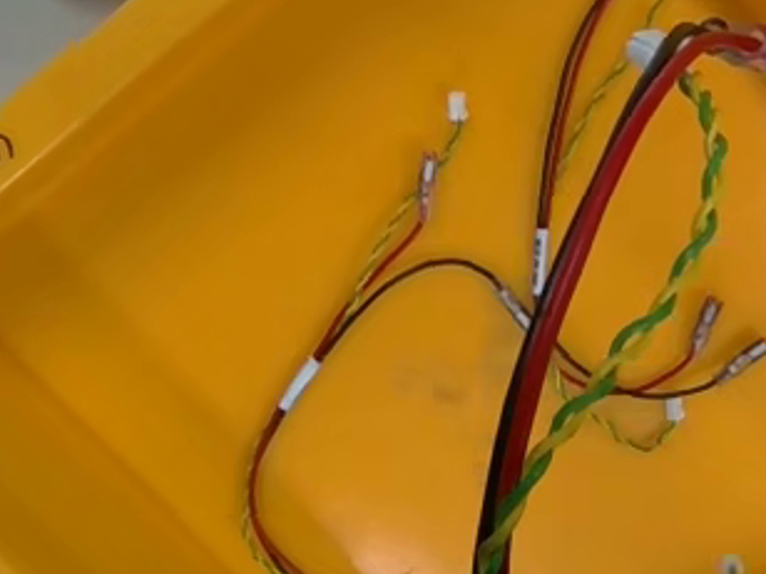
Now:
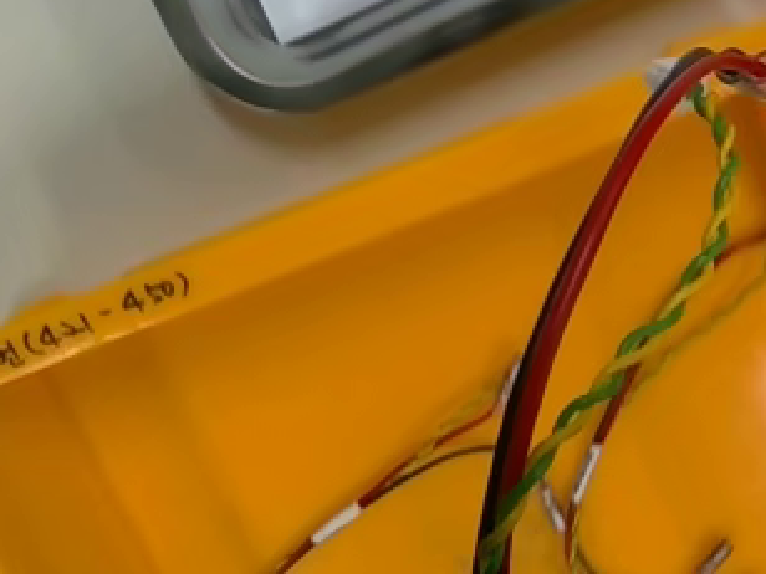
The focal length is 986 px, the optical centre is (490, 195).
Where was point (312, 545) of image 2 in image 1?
[282, 413]
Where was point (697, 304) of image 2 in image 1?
[604, 37]
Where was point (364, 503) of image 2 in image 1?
[320, 355]
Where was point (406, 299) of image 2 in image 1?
[294, 125]
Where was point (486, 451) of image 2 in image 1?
[429, 266]
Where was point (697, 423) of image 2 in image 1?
[644, 177]
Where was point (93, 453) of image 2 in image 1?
[37, 376]
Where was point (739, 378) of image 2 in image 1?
[675, 115]
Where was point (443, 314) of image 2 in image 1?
[338, 131]
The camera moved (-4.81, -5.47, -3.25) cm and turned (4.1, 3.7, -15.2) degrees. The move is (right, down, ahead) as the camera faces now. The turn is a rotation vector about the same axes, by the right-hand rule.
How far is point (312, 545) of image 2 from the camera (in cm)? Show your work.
Match in image 1: (282, 413)
Lens distortion: small
With the camera's turn undone = (282, 413) rotated by (-4.1, -3.7, 15.2) degrees = (150, 419)
Parallax in x = 150 - 312 = -162 px
Pixels from centre = 150 - 490 = -340 px
Depth = (focal length * move right - pixels from centre * move ahead) / parallax = (986 * (-4.81) - (-340) * (-3.25)) / (-162) = (-4742.66 - 1105) / (-162) = -5847.66 / (-162) = 36.1 cm
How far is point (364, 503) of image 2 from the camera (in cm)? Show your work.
Match in image 1: (320, 355)
Lens distortion: small
With the camera's turn undone = (320, 355) rotated by (-4.1, -3.7, 15.2) degrees = (205, 370)
Parallax in x = 205 - 364 = -159 px
Pixels from centre = 205 - 490 = -285 px
Depth = (focal length * move right - pixels from centre * move ahead) / parallax = (986 * (-4.81) - (-285) * (-3.25)) / (-159) = (-4742.66 - 926.25) / (-159) = -5668.91 / (-159) = 35.7 cm
